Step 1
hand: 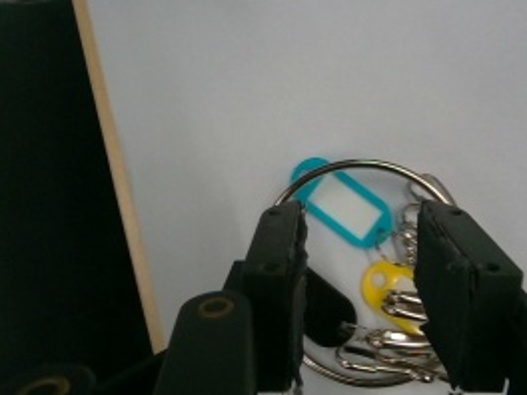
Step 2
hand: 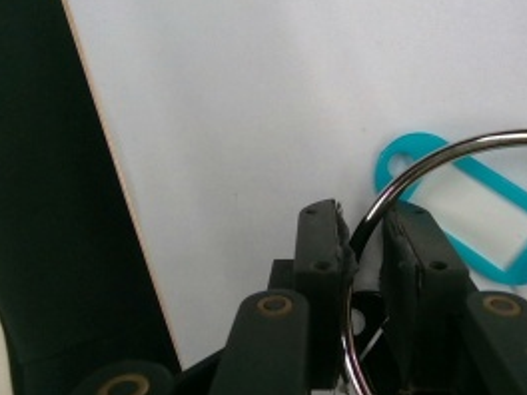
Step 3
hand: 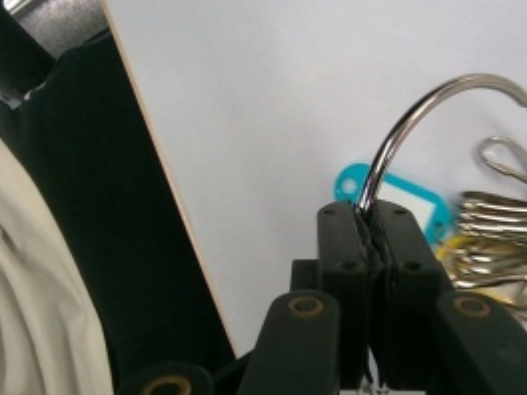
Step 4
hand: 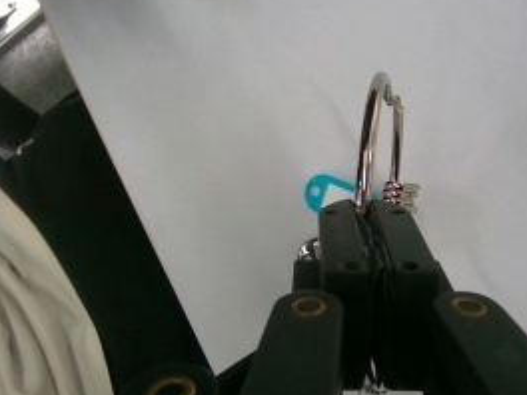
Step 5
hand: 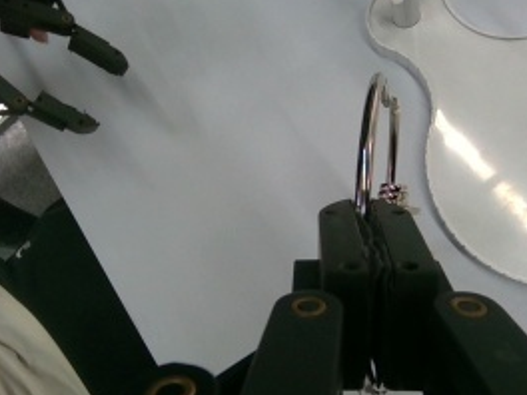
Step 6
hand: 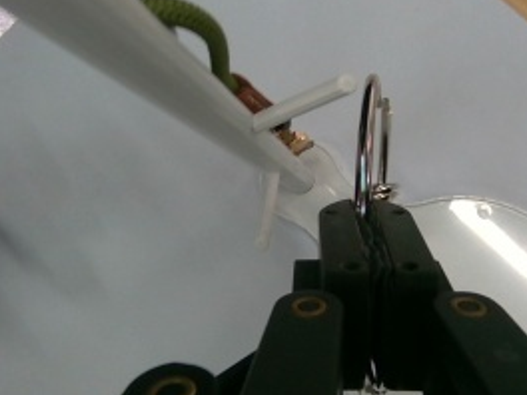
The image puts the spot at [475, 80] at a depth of 284 millimeters.
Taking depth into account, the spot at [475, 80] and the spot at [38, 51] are 362 millimeters apart.
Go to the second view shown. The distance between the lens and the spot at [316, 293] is 69 millimeters.
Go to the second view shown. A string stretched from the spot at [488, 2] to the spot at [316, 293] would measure 89 millimeters.
